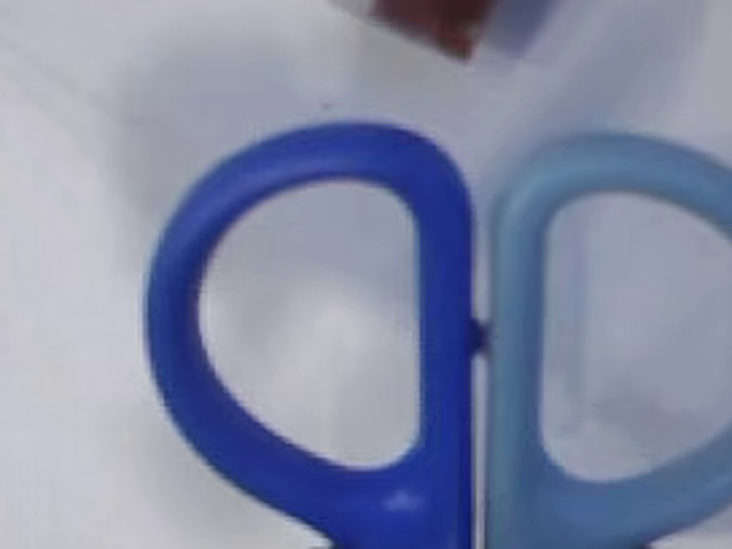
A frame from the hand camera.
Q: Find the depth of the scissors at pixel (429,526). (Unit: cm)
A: I'd say 11.1cm.
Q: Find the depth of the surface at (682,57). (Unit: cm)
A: I'd say 12.5cm.
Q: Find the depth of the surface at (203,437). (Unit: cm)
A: I'd say 11.2cm.
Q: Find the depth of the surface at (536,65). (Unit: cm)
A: I'd say 12.8cm.
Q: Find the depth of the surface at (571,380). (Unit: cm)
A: I'd say 13.8cm.
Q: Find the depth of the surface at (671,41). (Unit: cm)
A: I'd say 12.5cm.
